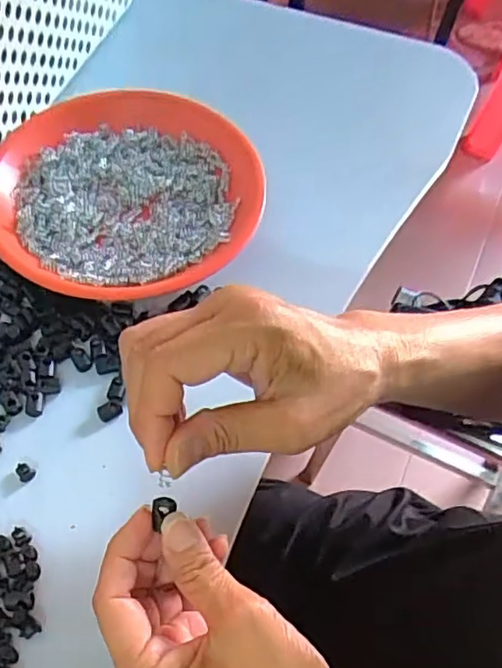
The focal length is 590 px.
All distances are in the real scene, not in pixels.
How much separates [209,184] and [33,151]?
13.5 cm

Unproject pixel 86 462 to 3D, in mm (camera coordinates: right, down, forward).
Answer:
(-98, 76, 339)

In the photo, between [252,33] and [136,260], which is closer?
[136,260]

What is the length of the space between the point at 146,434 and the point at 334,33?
476 millimetres

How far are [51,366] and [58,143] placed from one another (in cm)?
19.0

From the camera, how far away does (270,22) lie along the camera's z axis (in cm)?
61.4

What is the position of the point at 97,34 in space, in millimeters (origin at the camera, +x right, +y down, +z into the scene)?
(-134, -240, 554)

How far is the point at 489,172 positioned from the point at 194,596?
1482 mm

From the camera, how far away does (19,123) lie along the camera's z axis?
0.48 m

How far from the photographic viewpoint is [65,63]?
51.4 centimetres

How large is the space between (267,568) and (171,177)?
0.32 metres

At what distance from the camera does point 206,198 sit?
1.526 feet

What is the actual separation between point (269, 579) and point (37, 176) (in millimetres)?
364

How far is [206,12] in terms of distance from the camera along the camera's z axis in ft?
2.02

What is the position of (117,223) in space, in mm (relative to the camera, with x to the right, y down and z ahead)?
(-98, -76, 447)

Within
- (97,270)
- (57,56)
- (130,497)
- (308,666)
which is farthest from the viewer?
(57,56)

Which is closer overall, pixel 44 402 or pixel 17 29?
pixel 44 402

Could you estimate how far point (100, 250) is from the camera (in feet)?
1.40

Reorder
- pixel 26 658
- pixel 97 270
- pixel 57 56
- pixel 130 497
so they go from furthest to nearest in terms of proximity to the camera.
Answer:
pixel 57 56, pixel 97 270, pixel 130 497, pixel 26 658

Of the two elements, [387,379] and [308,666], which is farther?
[387,379]

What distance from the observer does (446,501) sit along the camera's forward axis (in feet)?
3.40

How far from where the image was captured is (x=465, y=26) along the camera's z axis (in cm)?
187.8

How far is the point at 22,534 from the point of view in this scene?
0.30 meters
